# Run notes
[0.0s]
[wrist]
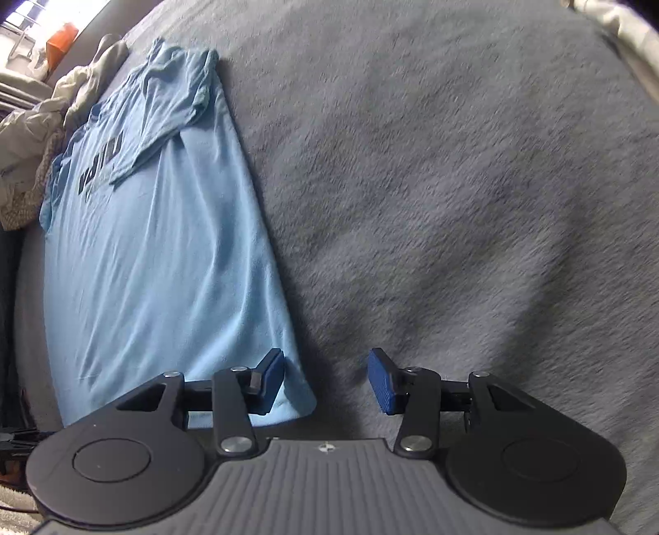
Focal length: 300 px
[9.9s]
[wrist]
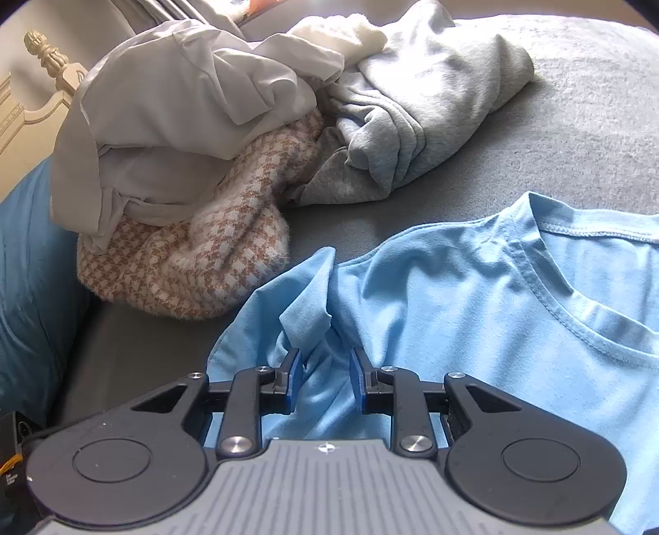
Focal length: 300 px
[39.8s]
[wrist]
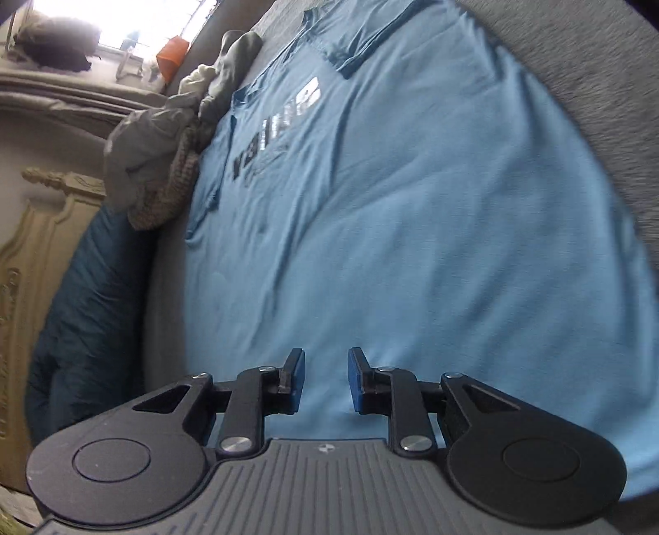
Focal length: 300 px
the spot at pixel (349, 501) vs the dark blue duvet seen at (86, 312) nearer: the spot at pixel (349, 501)
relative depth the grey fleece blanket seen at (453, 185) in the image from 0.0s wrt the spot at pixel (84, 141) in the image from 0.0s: -254 mm
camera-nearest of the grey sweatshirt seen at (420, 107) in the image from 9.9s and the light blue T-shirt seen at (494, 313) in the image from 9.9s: the light blue T-shirt
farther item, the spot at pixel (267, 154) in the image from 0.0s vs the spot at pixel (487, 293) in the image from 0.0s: the spot at pixel (267, 154) in the image from 0.0s
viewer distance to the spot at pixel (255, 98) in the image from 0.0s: 230 mm
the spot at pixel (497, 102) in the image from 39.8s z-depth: 133 mm
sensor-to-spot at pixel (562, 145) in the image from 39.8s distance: 106 mm
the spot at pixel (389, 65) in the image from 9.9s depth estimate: 272 mm
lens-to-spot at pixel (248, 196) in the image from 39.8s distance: 333 mm
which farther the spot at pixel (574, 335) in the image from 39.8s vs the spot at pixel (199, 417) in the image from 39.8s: the spot at pixel (574, 335) in the image from 39.8s
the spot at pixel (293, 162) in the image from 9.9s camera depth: 245 mm
